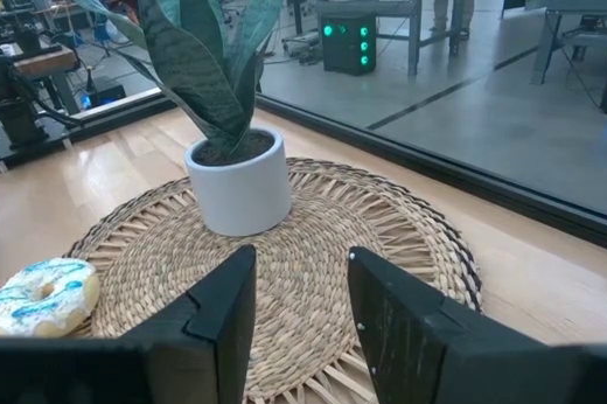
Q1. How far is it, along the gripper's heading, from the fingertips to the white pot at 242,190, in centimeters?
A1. 22.7 centimeters along the approach axis.

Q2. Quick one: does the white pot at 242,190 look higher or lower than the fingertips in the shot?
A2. In the shot, the white pot at 242,190 appears higher than the fingertips.

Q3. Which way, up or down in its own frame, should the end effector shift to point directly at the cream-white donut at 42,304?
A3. Move down.

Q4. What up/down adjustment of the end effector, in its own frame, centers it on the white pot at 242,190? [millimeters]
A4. The gripper should go 49 millimeters down.

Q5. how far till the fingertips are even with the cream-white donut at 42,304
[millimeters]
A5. Roughly 149 millimeters.

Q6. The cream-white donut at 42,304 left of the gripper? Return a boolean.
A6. true

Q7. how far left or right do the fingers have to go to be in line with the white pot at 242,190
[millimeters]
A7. 33 millimeters left, roughly.

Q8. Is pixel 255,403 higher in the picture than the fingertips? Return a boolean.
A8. False.

